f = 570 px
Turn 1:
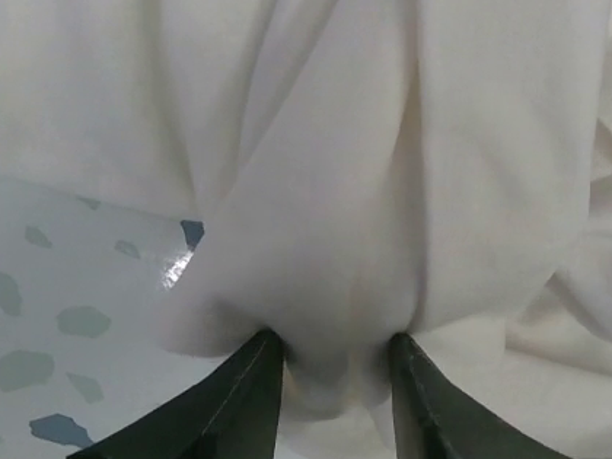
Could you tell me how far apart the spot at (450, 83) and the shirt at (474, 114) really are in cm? 1.0 centimetres.
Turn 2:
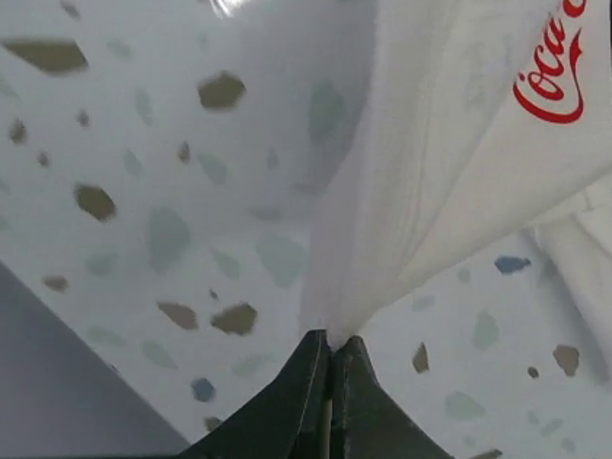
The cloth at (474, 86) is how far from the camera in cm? 18.9 centimetres.
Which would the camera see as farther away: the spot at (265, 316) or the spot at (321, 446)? The spot at (265, 316).
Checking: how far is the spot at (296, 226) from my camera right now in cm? 25.2 centimetres.
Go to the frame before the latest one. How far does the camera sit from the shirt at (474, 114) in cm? 13.7 centimetres.
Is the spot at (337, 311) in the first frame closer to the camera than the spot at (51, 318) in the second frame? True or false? True.
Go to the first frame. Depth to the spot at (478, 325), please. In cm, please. 16.5 centimetres.
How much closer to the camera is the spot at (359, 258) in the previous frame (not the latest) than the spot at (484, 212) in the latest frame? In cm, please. 4.6 centimetres.
